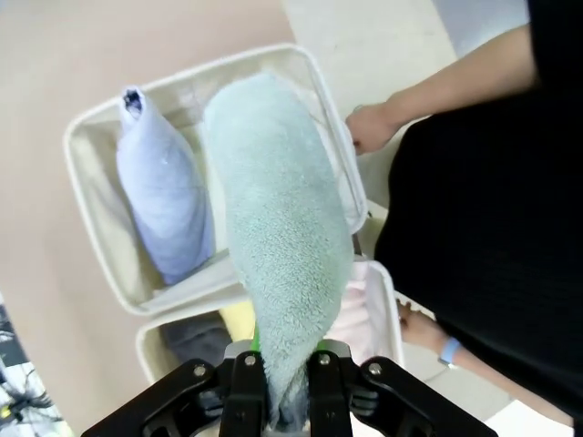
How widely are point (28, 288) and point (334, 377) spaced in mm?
538

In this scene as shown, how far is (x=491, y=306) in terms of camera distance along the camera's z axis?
11.84 inches

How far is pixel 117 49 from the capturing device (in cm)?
39.5

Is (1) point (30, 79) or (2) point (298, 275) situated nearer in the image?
(2) point (298, 275)

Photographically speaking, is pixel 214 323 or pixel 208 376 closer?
pixel 208 376

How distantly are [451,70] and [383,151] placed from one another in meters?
0.220

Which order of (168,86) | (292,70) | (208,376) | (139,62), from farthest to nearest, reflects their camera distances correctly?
(139,62) → (292,70) → (168,86) → (208,376)

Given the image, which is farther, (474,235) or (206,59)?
(206,59)

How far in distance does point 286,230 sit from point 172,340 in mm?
309

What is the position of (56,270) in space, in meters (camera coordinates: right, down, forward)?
(-0.357, 0.068, 0.409)

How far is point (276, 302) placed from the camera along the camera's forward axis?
0.360 feet

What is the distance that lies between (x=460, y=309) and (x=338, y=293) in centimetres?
30.6

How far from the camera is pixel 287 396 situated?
0.096 m

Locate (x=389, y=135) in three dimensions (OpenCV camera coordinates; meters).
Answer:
(0.155, -0.146, 0.500)

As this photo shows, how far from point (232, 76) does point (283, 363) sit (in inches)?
13.33

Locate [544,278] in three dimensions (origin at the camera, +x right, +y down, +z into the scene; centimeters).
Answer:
(22.8, 4.7, 23.5)

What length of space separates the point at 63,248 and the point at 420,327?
604mm

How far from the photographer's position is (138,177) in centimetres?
28.7

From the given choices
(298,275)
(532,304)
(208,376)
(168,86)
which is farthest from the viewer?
(168,86)

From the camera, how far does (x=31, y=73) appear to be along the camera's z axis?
1.221 feet

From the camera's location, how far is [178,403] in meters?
0.085

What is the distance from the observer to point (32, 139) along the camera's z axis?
1.264 feet

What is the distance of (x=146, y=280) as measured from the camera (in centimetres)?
34.4
